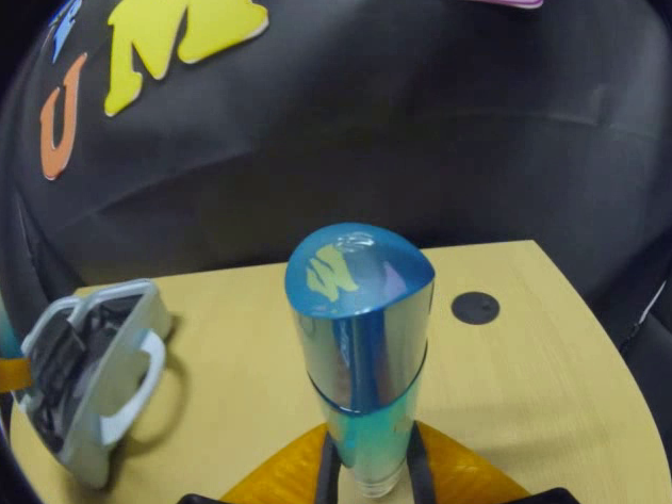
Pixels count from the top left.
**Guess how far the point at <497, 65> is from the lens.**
Somewhere near 33 cm.

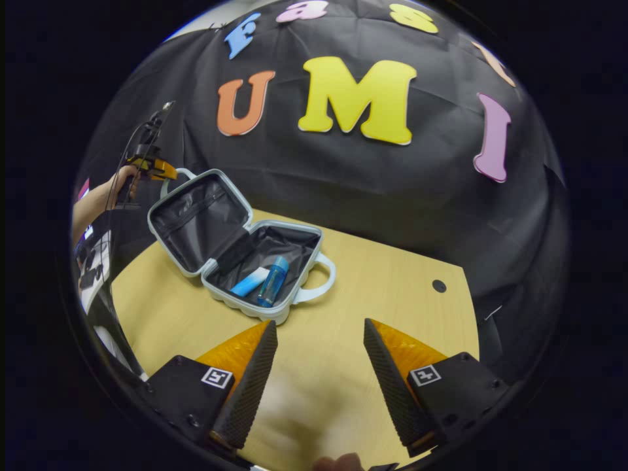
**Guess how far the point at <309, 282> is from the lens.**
Somewhere near 51 cm.

